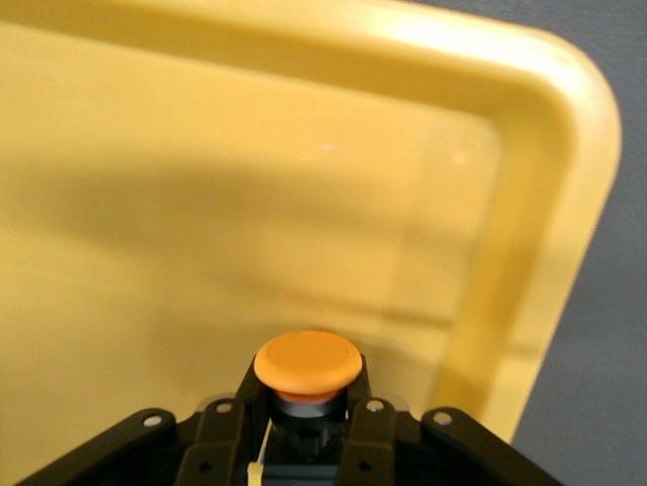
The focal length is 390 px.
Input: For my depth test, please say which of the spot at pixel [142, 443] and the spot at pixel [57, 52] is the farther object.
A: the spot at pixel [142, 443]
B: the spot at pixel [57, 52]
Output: B
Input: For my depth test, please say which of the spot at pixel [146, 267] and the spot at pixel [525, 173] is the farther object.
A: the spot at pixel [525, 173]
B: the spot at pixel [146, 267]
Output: B
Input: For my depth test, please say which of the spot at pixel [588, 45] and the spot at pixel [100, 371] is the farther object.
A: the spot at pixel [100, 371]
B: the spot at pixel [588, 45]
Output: A
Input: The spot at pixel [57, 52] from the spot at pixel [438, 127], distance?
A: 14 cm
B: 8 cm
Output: A
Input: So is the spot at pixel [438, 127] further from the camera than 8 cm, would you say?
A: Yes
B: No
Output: A
